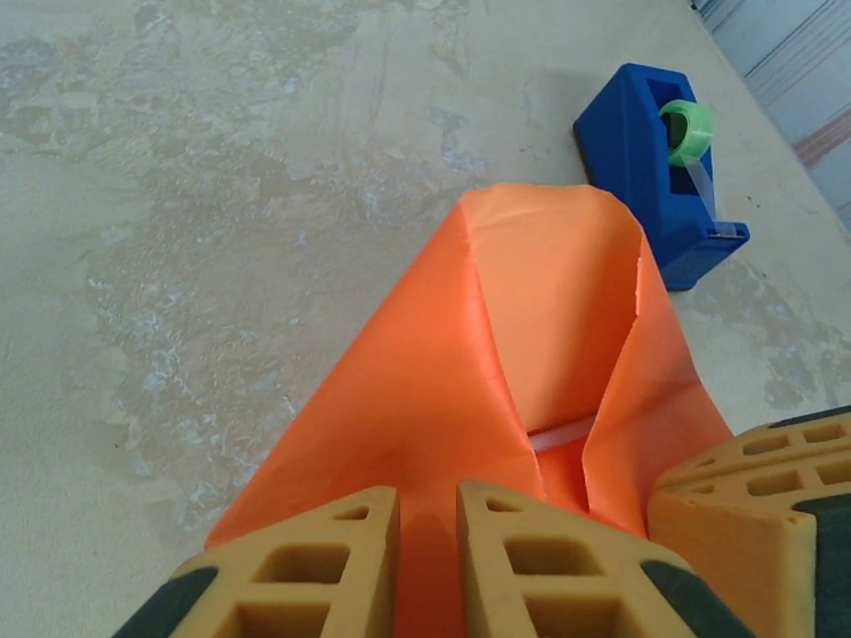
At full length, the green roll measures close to 43 mm.
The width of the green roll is 29 mm.
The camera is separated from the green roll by 343 mm.
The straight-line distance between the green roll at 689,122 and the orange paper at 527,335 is 310 mm.
